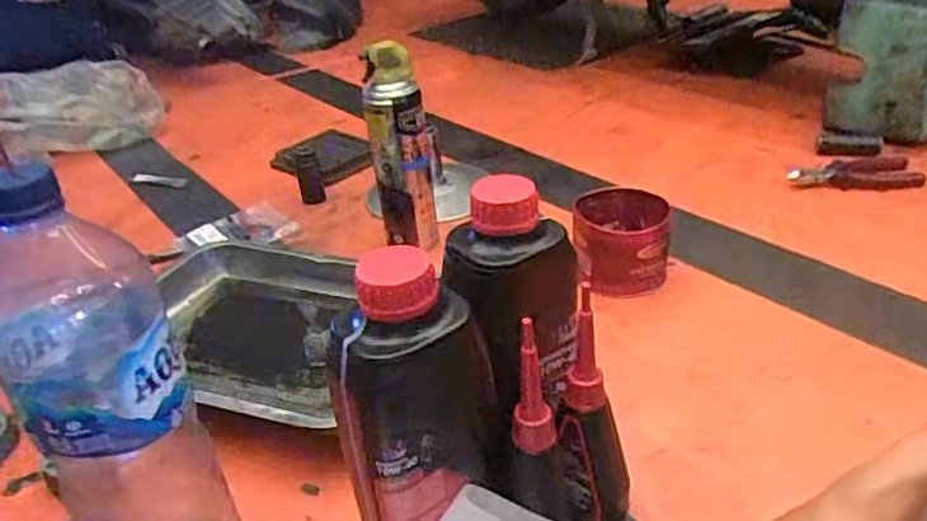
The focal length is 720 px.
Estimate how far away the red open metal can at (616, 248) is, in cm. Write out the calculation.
Endpoints: (620, 186), (620, 297)
Real size ≈ 11.8 cm
Size in pixels = 297 - 186 = 111 px
Distance = focal length × real size / size in pixels = 720 × 11.8 / 111 = 76.5 cm
